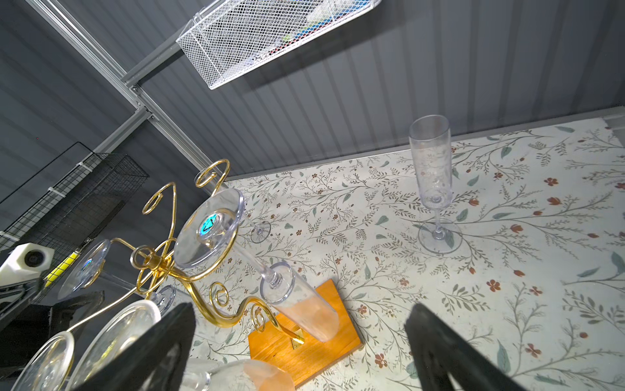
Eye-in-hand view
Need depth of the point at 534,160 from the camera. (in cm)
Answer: 41.9 cm
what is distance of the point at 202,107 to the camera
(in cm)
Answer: 74.6 cm
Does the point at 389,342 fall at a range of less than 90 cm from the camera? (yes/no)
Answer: yes
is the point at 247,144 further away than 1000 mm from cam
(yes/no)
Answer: no
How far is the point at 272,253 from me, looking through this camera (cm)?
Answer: 59.7 cm
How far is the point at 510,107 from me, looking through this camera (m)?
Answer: 0.480 m
